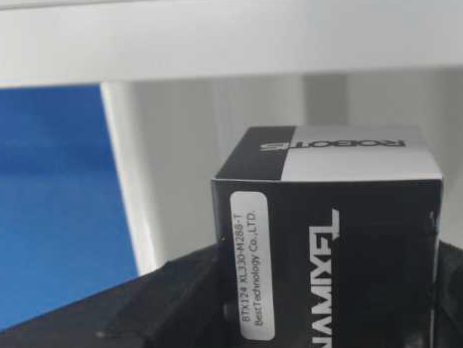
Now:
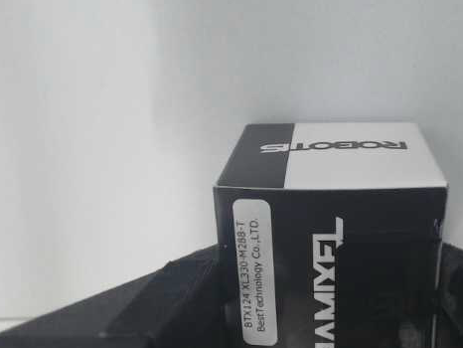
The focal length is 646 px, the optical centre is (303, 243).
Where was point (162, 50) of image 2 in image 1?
out of view
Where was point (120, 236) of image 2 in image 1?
out of view
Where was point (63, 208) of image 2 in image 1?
out of view
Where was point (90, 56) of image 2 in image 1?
out of view
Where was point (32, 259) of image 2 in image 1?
out of view
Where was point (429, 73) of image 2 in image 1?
out of view
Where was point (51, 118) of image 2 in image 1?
out of view
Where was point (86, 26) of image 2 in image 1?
out of view
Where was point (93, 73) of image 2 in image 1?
out of view
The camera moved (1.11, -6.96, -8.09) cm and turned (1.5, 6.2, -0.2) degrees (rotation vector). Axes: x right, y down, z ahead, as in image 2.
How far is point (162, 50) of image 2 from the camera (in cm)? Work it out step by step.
In image 1: out of view, so can't triangulate
Depth ≈ 17.5 cm
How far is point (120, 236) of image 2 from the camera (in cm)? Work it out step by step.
In image 1: out of view, so can't triangulate
Depth ≈ 19.7 cm
